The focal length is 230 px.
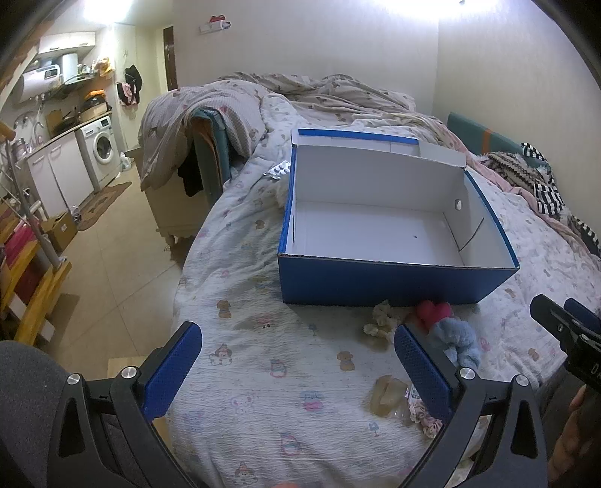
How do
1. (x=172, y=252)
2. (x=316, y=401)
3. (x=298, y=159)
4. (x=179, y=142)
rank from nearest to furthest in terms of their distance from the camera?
(x=316, y=401) → (x=298, y=159) → (x=179, y=142) → (x=172, y=252)

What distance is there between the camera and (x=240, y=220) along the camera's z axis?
43.7cm

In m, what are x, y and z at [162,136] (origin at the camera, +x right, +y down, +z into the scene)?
(-0.458, -0.403, 0.609)

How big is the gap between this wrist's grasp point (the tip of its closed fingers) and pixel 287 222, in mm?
145

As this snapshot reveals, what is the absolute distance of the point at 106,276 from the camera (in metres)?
0.98

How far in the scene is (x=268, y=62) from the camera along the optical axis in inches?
48.12

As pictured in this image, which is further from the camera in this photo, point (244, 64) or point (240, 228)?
point (244, 64)

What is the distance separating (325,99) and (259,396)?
1.60m

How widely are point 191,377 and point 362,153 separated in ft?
1.36

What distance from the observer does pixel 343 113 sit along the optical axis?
4.052 ft

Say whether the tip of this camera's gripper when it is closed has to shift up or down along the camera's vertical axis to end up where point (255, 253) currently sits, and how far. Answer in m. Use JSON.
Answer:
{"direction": "up", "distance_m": 0.038}

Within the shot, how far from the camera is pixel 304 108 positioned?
125.3 centimetres

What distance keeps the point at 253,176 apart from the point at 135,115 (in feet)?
10.29

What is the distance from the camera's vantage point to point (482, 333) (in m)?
0.26

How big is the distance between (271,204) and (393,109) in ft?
4.17

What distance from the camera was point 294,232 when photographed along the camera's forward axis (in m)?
0.40

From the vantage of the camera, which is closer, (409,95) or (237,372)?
(237,372)

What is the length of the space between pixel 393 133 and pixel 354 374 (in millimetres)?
1092

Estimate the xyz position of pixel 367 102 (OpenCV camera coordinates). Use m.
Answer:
(0.454, -0.996, 1.216)

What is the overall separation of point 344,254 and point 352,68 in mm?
1697

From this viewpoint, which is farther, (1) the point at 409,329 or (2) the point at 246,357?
(2) the point at 246,357

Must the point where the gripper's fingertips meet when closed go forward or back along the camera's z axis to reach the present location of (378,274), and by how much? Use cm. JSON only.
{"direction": "forward", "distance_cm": 10.7}

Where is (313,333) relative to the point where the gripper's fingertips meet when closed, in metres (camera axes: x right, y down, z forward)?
(0.020, 0.065, 0.152)

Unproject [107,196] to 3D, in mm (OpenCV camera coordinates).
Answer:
(-1982, -618, 1741)

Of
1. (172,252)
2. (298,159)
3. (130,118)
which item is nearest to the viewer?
(298,159)

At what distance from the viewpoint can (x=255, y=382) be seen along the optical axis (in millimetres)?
233

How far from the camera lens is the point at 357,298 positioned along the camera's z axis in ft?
0.95
